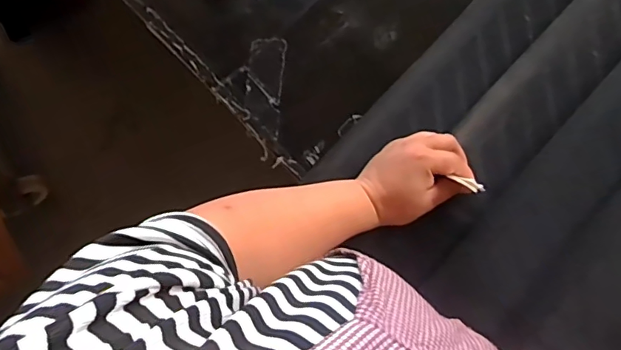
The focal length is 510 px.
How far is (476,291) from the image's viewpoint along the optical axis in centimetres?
53.8

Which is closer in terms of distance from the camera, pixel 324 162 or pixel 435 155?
pixel 435 155

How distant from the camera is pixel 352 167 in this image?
1.944ft

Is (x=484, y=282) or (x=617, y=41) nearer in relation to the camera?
(x=484, y=282)

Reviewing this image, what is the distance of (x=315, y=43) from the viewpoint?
64.2 cm

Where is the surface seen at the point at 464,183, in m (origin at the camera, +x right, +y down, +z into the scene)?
(0.161, 0.009, 0.523)

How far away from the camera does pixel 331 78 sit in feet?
2.10

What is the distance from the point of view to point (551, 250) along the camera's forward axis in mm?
531

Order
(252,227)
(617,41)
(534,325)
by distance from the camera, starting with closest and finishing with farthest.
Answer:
(252,227) → (534,325) → (617,41)

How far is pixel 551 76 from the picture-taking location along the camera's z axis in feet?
1.96

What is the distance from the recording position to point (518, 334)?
512 mm

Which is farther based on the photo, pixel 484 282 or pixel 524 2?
pixel 524 2

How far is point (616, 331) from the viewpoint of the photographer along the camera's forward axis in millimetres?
500

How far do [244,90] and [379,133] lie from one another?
17.5 cm

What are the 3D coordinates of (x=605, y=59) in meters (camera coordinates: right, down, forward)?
(0.361, -0.141, 0.604)

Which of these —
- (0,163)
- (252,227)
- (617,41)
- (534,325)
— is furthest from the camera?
(0,163)

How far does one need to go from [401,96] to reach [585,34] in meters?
0.24

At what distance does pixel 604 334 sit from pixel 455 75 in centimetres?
32.0

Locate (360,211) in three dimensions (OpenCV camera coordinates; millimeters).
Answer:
(53, 37, 523)

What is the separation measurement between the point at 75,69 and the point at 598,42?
1.42 metres

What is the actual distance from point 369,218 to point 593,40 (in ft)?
1.19

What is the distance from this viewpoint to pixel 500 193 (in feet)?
1.89

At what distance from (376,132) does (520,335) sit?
267mm
